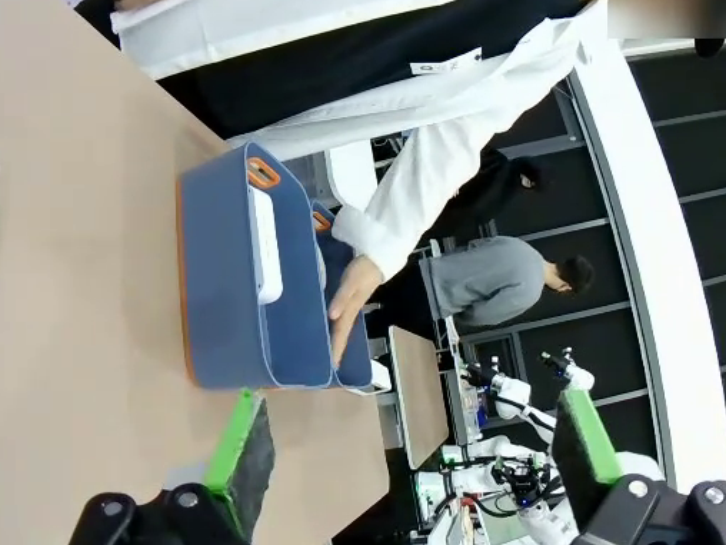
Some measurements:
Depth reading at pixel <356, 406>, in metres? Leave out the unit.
1.027

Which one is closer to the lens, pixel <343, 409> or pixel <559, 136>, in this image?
pixel <343, 409>

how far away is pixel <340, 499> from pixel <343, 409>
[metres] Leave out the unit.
0.182

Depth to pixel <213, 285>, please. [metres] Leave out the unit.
0.522

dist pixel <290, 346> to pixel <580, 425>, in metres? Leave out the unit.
0.587

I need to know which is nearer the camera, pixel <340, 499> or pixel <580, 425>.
pixel <580, 425>

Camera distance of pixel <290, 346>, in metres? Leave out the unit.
0.683

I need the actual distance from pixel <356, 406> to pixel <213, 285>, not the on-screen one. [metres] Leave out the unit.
0.585

